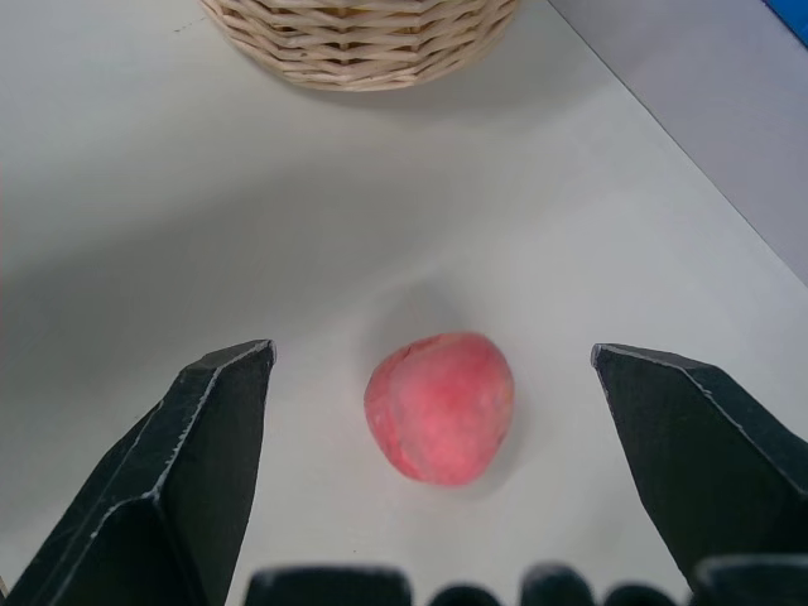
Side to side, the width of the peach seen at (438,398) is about 5.5 cm.
